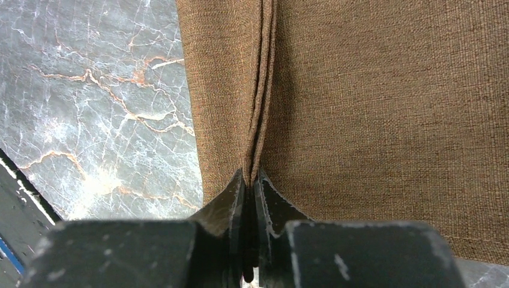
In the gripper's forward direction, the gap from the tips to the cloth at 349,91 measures 0.023 metres.
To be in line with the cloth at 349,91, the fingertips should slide 0.050 metres to the right.
